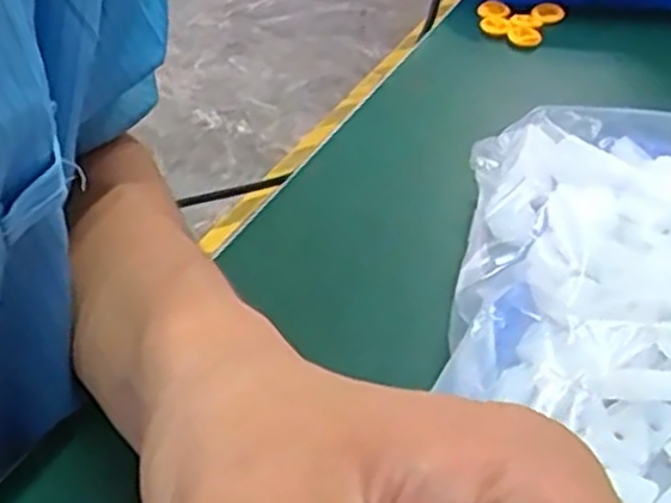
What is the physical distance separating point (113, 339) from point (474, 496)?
0.130 meters

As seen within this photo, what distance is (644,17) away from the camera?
1.735ft

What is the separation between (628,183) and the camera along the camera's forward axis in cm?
30.7

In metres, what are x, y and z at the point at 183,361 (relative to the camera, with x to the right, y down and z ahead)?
(-0.032, 0.023, 0.182)

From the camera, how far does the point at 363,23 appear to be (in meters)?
2.045

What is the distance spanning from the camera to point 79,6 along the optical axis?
0.801 ft

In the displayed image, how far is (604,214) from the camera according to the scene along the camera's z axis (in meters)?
0.297

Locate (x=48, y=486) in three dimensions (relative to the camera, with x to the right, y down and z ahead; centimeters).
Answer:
(-8.7, 7.1, 26.0)

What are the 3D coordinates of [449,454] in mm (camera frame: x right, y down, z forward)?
(19, 33, 139)

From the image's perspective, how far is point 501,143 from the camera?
14.79 inches

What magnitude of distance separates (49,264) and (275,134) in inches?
55.89

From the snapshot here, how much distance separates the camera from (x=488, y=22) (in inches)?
20.51

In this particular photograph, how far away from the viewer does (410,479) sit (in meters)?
0.139

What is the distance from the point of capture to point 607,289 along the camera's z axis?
28.7 centimetres
